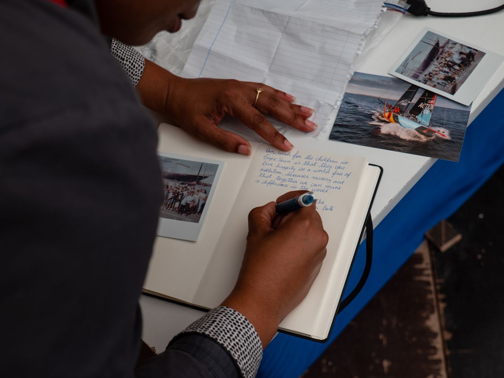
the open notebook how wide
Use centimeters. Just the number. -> 23.1
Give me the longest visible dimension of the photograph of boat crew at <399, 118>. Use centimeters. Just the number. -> 14.7
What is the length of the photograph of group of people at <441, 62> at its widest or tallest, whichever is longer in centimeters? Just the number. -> 10.3
